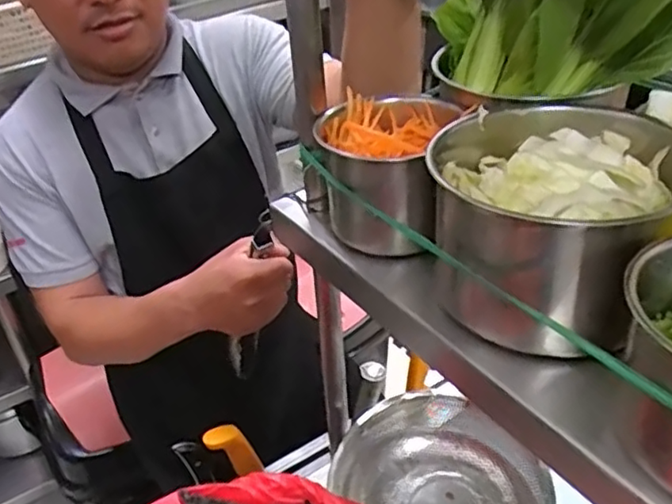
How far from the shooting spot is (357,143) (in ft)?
1.62

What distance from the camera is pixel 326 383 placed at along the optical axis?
28.18 inches

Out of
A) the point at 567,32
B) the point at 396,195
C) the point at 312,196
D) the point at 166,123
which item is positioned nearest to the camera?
the point at 567,32

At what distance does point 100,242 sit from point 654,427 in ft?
2.15

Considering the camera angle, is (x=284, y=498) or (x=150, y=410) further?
(x=150, y=410)

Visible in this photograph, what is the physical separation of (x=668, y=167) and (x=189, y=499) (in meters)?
0.45

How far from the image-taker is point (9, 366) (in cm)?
137.7

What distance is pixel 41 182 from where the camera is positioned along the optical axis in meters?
0.74

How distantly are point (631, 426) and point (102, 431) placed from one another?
1.15 m

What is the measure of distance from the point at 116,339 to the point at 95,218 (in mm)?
166

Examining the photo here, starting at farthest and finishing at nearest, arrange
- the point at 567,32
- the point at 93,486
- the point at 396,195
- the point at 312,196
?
1. the point at 93,486
2. the point at 312,196
3. the point at 396,195
4. the point at 567,32

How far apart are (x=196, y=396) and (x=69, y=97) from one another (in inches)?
23.50

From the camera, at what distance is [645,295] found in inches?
12.93

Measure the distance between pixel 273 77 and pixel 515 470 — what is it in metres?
0.54

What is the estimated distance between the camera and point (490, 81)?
48.6 centimetres

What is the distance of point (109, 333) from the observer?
69.1 cm

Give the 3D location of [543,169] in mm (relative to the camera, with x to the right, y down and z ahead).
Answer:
(122, -49, 380)

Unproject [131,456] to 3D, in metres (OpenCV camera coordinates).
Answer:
(-0.394, 0.395, 1.166)

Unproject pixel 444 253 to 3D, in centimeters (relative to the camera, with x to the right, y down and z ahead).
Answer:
(7.3, 0.1, 43.1)

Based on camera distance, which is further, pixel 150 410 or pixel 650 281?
pixel 150 410

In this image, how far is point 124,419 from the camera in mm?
1144

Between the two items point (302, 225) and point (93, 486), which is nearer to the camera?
point (302, 225)

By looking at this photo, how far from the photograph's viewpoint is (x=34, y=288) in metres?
0.78
